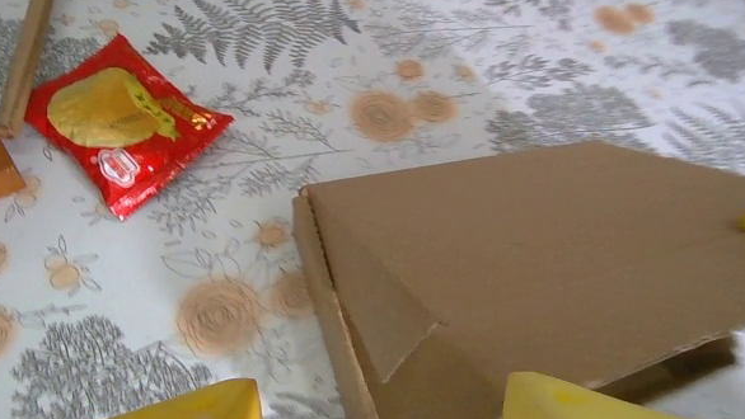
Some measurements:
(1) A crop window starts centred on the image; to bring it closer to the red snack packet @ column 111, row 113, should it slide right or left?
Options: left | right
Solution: left
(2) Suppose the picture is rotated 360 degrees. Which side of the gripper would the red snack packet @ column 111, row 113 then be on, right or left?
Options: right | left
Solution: left
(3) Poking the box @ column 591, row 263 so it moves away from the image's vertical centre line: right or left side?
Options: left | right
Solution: left
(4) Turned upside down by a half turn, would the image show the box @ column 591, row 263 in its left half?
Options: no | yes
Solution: yes
